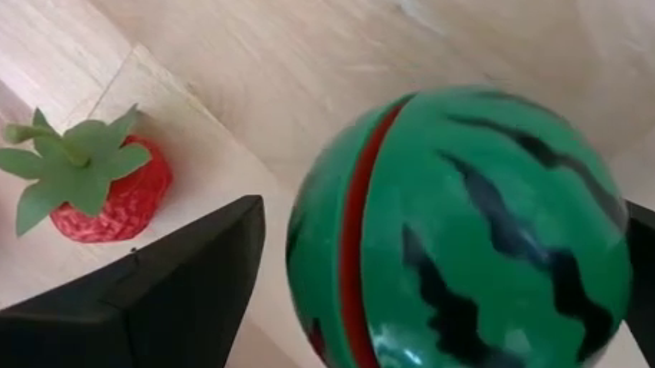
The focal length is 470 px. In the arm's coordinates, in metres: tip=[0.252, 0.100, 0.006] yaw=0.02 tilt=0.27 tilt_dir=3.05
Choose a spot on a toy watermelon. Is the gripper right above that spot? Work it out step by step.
Toy watermelon: pixel (459, 259)
Spot straight below the gripper: (424, 213)
Offset right in the picture ~ 0.012 m
Offset up in the picture ~ 0.015 m, ignoring height (the point only appears below the landing spot because of the viewpoint)
Picture right, in the arm's axes = (cos(yaw), sin(yaw)) = (cos(0.02), sin(0.02)) = (1.000, 0.020)
Picture up, in the arm's axes = (-sin(yaw), cos(yaw)) = (-0.020, 1.000)
Move = offset right * picture right + offset up * picture up = 0.012 * (1.000, 0.020) + 0.015 * (-0.020, 1.000) = (0.012, 0.015) m
Goal = tip + move = (0.252, 0.100) + (0.012, 0.015) = (0.264, 0.115) m
Distance to move = sqrt(0.012**2 + 0.015**2) = 0.019 m
Lined up (within 0.02 m)? 0.019 < 0.02, so yes
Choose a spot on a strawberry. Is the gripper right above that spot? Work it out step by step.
Strawberry: pixel (99, 169)
Spot straight below the gripper: (424, 213)
Offset right in the picture ~ -0.081 m
Offset up in the picture ~ 0.008 m
Picture right, in the arm's axes = (cos(yaw), sin(yaw)) = (cos(0.02), sin(0.02)) = (1.000, 0.020)
Picture up, in the arm's axes = (-sin(yaw), cos(yaw)) = (-0.020, 1.000)
Move = offset right * picture right + offset up * picture up = -0.081 * (1.000, 0.020) + 0.008 * (-0.020, 1.000) = (-0.081, 0.006) m
Goal = tip + move = (0.252, 0.100) + (-0.081, 0.006) = (0.171, 0.106) m
Distance to move = sqrt((-0.081)**2 + 0.006**2) = 0.081 m
Lined up (within 0.02 m)? 0.081 >= 0.02, so no
